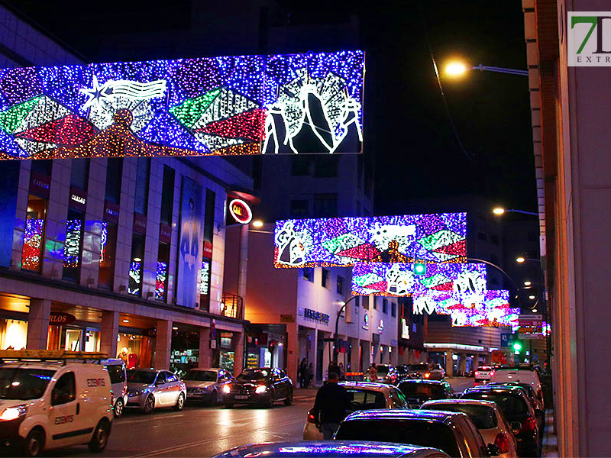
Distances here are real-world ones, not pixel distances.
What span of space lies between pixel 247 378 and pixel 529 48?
1016 inches

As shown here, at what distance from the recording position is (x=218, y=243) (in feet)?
152

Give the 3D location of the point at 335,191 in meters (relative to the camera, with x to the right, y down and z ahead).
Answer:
(2.79, -3.45, 71.25)

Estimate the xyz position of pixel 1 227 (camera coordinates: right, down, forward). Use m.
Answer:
(-11.05, -0.07, 27.24)

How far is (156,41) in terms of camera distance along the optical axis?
59.9 metres

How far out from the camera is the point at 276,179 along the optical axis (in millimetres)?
71700

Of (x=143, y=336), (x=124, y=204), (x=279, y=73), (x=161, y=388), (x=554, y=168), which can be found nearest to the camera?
(x=554, y=168)

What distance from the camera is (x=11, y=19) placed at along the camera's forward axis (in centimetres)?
2816

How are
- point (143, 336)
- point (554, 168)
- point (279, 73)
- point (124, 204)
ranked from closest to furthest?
point (554, 168), point (279, 73), point (124, 204), point (143, 336)

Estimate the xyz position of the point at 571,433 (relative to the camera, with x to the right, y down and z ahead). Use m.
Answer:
(2.46, 1.89, 7.16)

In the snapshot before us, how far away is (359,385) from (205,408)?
18.4 metres

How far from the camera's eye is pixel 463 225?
34651 mm

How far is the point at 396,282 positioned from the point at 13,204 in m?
20.2

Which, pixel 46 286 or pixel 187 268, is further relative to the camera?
pixel 187 268

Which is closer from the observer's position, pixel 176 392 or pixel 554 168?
pixel 554 168

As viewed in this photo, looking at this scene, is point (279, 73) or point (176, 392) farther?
point (176, 392)

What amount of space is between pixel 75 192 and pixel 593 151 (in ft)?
92.3

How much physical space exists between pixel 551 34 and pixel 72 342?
103ft

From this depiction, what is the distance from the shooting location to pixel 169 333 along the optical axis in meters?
39.8

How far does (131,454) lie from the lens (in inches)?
619

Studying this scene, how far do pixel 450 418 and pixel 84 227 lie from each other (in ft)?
87.7

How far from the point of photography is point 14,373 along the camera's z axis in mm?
15374

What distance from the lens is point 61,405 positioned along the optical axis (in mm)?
14992
